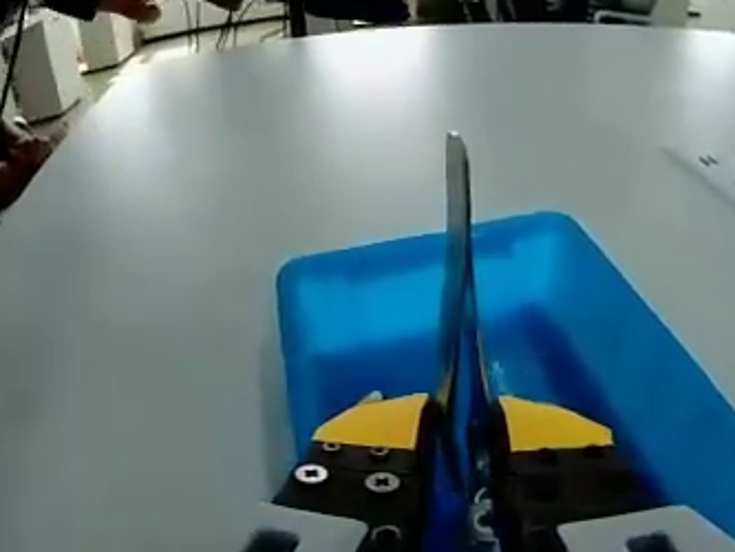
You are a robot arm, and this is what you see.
What is the depth value of point x=475, y=188?
1: 295 mm 2: 581 mm
Answer: 1: 295 mm
what depth is point x=144, y=202 at
1: 625 mm 2: 318 mm
Answer: 2: 318 mm
Could you work out the distance between point x=407, y=230 and point x=144, y=202?
1: 198 mm 2: 117 mm 3: 334 mm 4: 564 mm
Answer: 1: 198 mm
Could you estimate how far point x=197, y=464 is from the camera?
1: 244 mm 2: 170 mm
Answer: 2: 170 mm
Along the viewing direction, how far away is point x=345, y=442?
1: 46 mm 2: 91 mm
Answer: 2: 91 mm
How far off is point x=632, y=491 from whoever took this picture?
1: 114 mm 2: 65 mm
Answer: 2: 65 mm
